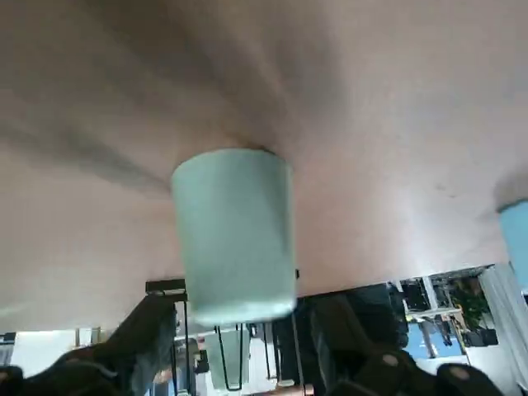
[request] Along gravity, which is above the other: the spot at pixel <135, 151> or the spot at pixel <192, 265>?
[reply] The spot at pixel <192, 265>
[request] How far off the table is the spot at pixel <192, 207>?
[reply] 27 millimetres
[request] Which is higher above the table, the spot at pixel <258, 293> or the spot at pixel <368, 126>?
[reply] The spot at pixel <258, 293>
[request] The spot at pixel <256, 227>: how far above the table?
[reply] 43 millimetres
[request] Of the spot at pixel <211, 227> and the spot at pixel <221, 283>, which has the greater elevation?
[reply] The spot at pixel <221, 283>
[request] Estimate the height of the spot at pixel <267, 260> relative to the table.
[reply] 60 millimetres
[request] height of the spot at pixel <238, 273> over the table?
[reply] 65 millimetres
